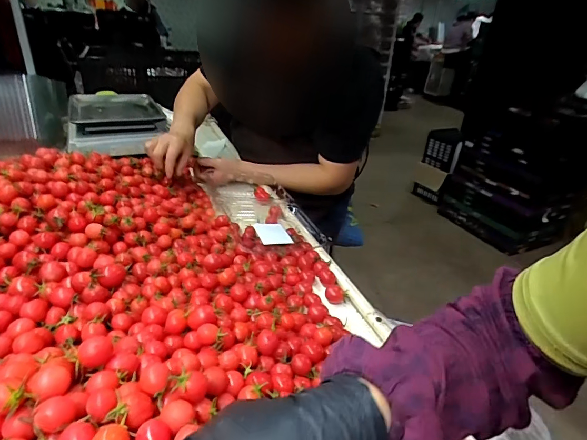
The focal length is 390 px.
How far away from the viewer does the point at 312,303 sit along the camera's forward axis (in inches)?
23.53

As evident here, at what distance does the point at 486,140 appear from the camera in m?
2.634

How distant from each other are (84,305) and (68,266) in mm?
90

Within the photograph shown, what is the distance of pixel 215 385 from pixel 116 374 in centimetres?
8.8

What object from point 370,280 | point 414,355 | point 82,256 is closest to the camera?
point 414,355

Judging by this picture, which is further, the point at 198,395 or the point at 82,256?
the point at 82,256

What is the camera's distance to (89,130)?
101.4cm

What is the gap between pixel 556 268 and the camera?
274mm

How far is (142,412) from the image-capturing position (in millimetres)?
294

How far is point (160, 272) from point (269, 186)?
45.6 centimetres

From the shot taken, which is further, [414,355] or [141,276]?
[141,276]

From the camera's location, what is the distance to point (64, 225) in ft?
1.927

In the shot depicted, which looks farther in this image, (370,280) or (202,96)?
(370,280)

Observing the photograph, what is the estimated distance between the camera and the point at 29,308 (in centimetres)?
44.3

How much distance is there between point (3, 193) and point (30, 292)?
20.3 centimetres

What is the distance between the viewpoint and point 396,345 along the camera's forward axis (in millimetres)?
287

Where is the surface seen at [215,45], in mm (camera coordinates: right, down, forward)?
(-208, -462, 1025)

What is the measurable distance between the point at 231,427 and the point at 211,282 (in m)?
0.369

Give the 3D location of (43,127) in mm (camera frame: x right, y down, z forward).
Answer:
(-696, -258, 1080)

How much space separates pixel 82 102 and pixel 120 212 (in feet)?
2.601

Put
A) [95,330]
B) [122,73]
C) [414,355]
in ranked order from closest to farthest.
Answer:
[414,355]
[95,330]
[122,73]

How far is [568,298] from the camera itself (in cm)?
25.5

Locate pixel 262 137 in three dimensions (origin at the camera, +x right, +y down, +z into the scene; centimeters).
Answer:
(-8.0, -21.6, 101.7)
